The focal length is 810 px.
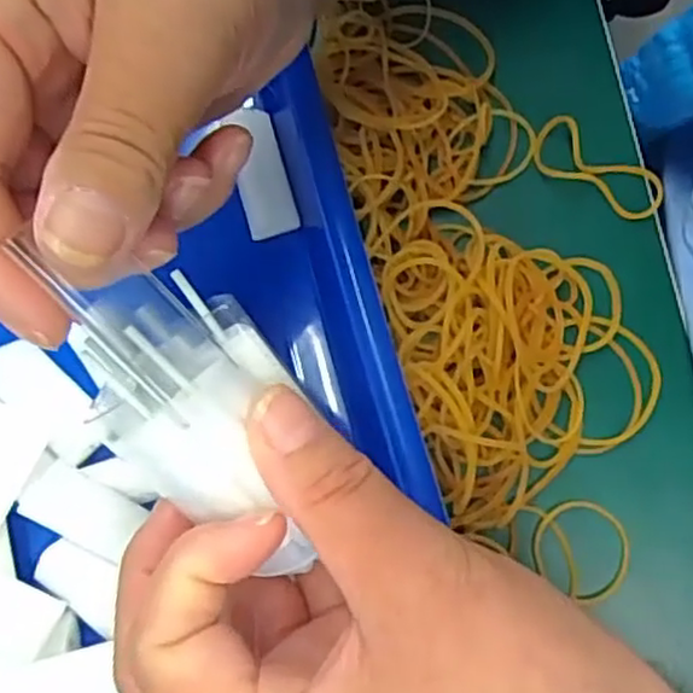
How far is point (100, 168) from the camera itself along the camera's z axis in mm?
162

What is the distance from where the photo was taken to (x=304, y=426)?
0.186 meters

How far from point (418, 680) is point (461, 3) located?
0.243 m

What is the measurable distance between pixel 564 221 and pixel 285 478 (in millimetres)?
177

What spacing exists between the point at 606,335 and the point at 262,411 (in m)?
0.150

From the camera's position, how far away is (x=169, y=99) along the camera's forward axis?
163mm

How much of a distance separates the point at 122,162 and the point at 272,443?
6.8 cm

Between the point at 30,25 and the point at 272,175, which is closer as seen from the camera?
the point at 30,25

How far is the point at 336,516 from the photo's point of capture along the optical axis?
17.8 centimetres

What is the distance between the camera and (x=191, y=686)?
0.563 feet

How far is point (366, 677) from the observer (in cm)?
17.0

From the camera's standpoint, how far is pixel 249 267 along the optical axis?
0.959 ft

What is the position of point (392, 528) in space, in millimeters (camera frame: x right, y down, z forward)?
(10, 39, 177)

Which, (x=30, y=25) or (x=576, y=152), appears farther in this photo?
(x=576, y=152)

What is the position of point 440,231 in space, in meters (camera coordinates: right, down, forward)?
(0.034, -0.042, 0.291)

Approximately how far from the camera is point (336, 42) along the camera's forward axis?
0.952ft

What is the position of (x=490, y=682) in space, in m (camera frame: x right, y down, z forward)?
(0.030, 0.068, 0.166)

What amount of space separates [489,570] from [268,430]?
2.25 inches

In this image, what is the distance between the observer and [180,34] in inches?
6.33

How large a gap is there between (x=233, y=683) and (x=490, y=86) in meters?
0.221
